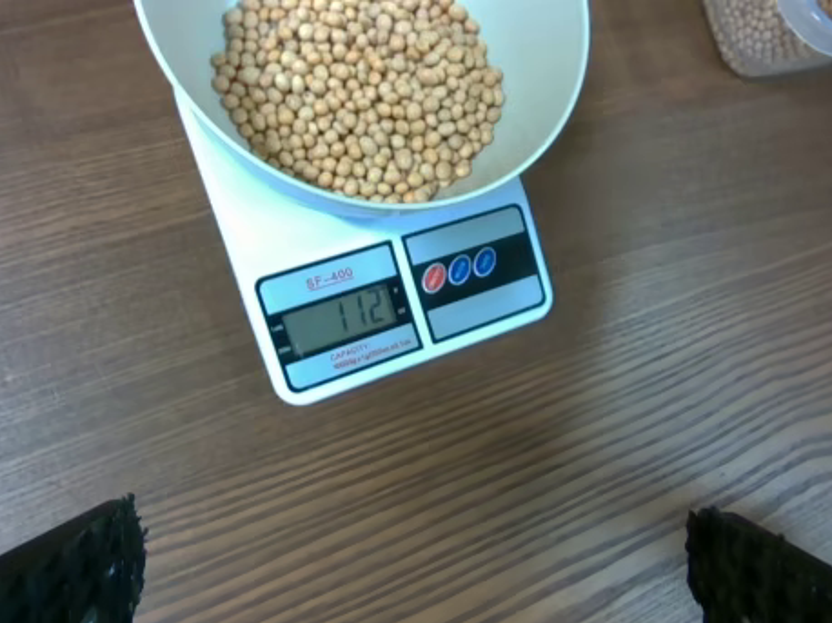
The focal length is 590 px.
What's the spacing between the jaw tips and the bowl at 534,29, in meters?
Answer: Close to 0.236 m.
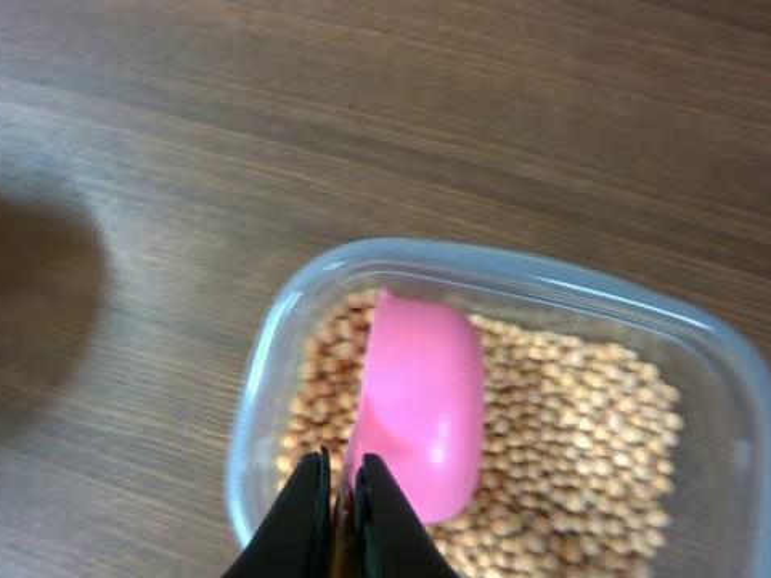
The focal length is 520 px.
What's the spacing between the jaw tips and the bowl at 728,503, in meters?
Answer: Close to 0.137 m.
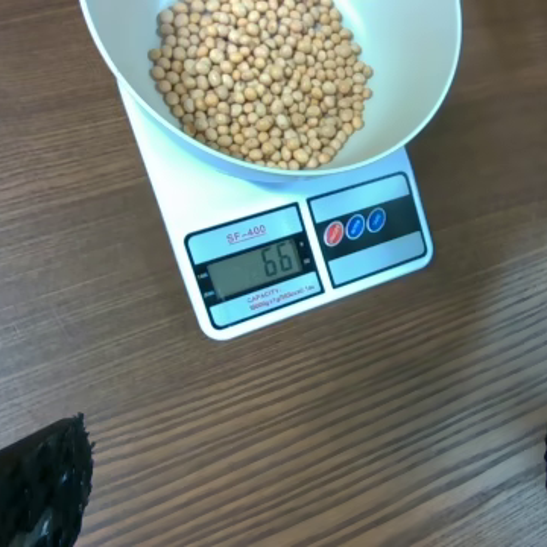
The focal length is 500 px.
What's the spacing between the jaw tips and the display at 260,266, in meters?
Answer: Close to 0.195 m.
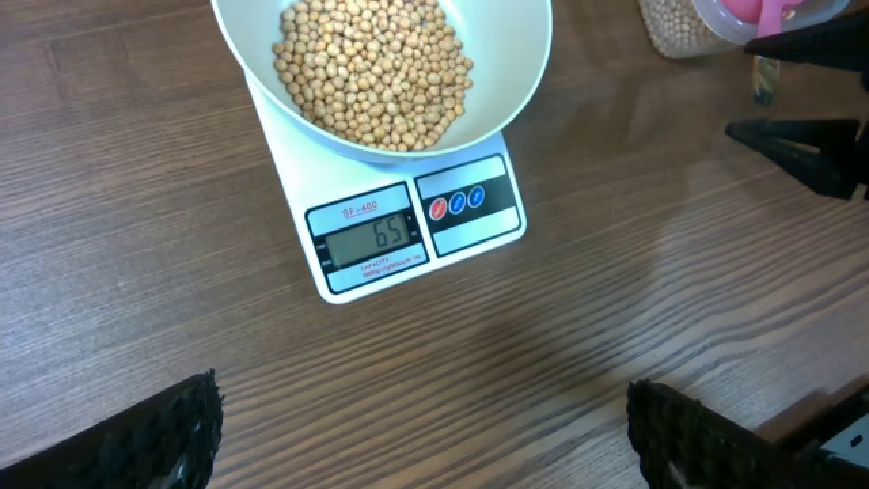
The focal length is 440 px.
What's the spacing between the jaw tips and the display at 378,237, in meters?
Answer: Close to 0.195 m.
